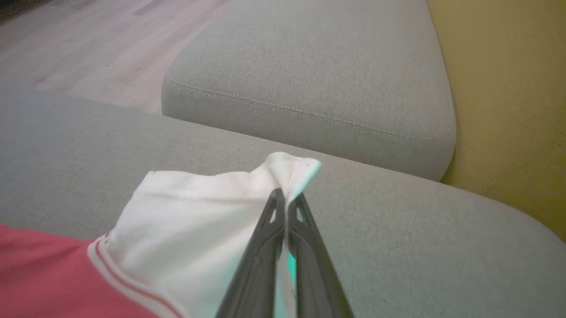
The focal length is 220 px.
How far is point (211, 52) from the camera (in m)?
0.427
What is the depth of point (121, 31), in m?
1.282
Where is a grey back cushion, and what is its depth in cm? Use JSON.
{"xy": [311, 74], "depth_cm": 38.1}
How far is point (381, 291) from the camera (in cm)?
17.1
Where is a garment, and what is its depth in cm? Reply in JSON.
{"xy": [154, 270], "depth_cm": 16.5}
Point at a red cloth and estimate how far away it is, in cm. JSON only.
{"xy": [65, 293], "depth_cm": 15.1}
